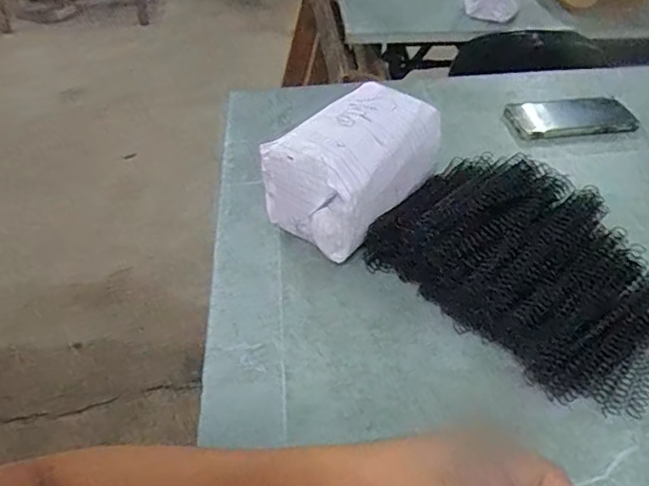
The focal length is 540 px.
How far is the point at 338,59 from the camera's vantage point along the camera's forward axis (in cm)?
149.8

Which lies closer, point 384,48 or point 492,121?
point 492,121

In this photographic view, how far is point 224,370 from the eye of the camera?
468 mm

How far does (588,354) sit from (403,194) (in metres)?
0.231

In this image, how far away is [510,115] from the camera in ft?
2.466

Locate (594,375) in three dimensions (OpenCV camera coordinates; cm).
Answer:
(22.3, 11.0, 43.1)

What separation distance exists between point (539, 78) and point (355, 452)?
0.747 metres

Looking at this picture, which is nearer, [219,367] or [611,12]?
[219,367]

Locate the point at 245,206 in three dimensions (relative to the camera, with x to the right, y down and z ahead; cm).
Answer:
(-9.1, -4.3, 63.6)

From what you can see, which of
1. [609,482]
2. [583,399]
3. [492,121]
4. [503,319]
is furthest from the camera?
[492,121]

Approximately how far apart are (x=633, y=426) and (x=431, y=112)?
1.142ft

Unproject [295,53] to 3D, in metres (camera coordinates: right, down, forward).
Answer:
(-0.119, -0.794, 2.251)

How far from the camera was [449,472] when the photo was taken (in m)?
0.261

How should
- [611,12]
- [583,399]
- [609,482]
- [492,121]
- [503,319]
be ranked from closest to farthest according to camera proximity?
[609,482] → [583,399] → [503,319] → [492,121] → [611,12]

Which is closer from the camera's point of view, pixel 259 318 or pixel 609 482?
pixel 609 482

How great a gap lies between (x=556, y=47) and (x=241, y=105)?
0.758 m

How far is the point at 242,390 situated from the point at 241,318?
0.252ft

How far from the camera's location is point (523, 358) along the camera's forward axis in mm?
449

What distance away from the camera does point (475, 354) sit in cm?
45.8

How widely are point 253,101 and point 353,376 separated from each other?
18.55 inches

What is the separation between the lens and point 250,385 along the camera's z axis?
1.495ft

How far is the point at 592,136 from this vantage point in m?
0.718

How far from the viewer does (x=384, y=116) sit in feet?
1.800
